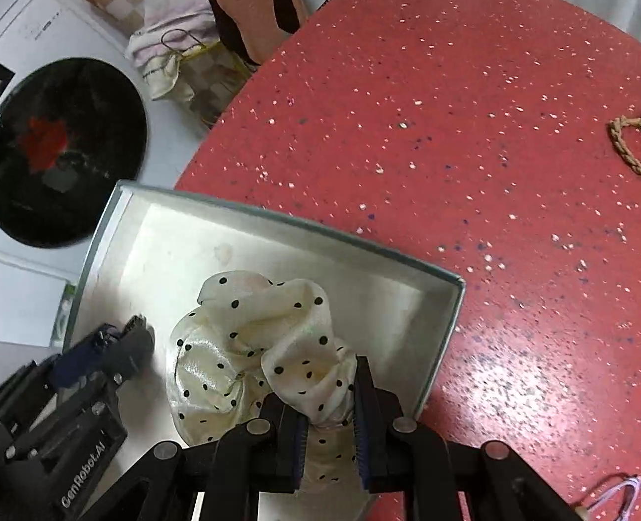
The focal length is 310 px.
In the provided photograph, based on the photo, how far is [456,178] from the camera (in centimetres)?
14.1

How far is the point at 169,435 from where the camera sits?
14.4cm

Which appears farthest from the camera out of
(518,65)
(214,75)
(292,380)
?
(214,75)

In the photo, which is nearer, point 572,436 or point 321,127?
point 572,436

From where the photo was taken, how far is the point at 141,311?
172 mm

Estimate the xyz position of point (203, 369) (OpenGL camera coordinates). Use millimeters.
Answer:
(-40, -36, -94)

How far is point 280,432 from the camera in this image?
7.2cm

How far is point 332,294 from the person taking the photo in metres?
0.141

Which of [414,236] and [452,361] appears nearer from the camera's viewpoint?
[452,361]

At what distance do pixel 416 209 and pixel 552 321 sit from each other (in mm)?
85

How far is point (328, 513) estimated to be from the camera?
0.343 ft

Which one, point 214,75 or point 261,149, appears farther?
point 214,75

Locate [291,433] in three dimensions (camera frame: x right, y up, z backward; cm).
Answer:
(-0.8, -4.6, -7.2)

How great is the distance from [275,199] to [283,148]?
0.115 feet

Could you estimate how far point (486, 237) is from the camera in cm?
12.9

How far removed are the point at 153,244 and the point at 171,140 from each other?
2.635 ft

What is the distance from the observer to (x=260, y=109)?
19.6 cm

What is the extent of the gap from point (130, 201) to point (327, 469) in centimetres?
19.8

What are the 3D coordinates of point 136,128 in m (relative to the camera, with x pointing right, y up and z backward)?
(-0.509, 0.382, -0.682)

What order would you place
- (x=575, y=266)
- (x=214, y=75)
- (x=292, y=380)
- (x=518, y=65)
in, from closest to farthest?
(x=292, y=380) < (x=575, y=266) < (x=518, y=65) < (x=214, y=75)

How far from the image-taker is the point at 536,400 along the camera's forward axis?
0.329 ft

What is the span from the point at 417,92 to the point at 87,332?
0.271m

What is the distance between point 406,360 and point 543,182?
0.117m
